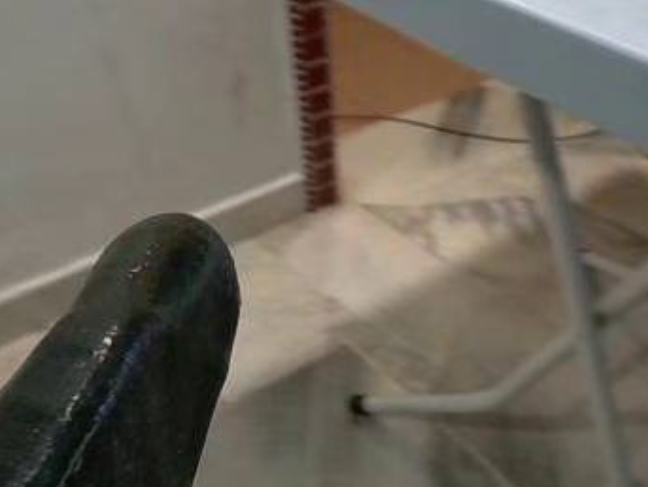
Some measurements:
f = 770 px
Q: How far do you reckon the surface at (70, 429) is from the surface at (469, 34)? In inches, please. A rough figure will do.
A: 14
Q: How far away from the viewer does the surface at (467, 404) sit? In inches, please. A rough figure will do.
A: 37
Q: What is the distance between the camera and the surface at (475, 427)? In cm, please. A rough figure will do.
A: 104
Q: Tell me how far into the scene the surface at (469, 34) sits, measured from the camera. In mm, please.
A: 391
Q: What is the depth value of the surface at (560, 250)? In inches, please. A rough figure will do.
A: 27
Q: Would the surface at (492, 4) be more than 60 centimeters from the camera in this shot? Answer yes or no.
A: No
